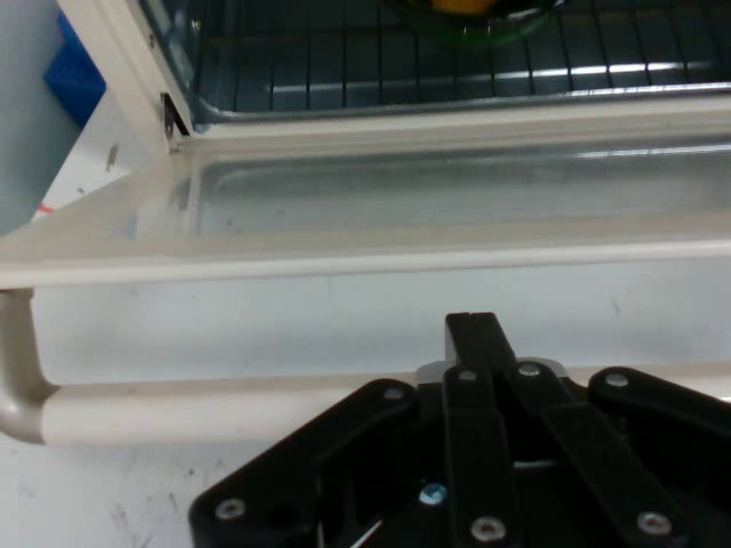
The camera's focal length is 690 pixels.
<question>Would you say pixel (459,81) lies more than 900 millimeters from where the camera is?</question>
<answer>no</answer>
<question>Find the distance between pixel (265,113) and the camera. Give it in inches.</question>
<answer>about 17.4 inches</answer>
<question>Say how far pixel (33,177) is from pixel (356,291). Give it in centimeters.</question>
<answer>about 39.7 centimeters</answer>
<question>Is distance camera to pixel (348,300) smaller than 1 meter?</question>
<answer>yes</answer>
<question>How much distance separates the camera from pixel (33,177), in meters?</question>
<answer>about 0.662 meters</answer>
